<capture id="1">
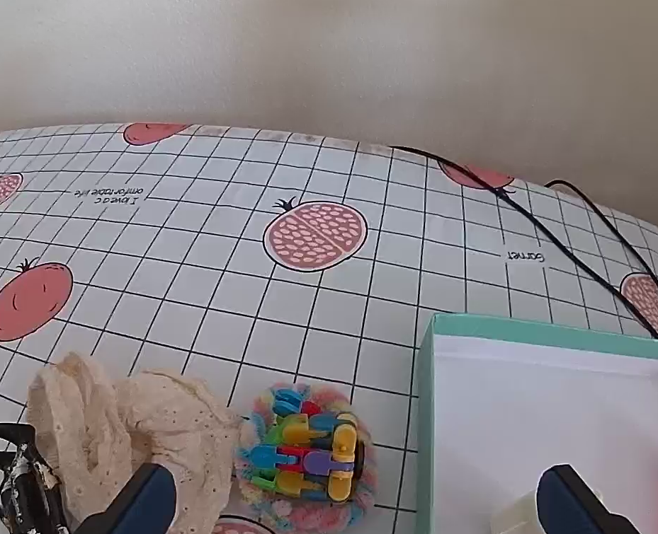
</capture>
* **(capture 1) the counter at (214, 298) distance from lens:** 0.245 m.
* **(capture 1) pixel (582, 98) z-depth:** 0.342 m.
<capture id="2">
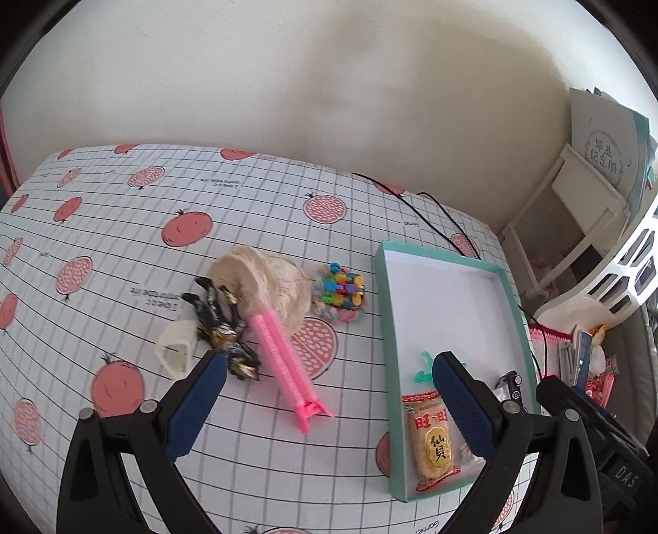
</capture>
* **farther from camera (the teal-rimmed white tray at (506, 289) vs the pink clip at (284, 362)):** The teal-rimmed white tray.
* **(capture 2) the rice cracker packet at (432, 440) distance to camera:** 0.184 m.
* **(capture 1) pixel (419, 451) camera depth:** 0.182 m.
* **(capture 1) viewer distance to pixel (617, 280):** 0.276 m.
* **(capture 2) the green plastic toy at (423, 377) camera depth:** 0.237 m.
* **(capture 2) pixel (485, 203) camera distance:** 0.505 m.
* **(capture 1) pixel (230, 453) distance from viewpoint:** 0.167 m.
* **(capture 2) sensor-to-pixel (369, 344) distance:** 0.260 m.
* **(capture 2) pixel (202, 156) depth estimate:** 0.383 m.
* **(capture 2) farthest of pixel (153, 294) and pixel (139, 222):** Pixel (139, 222).
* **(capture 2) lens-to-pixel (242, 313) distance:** 0.216 m.
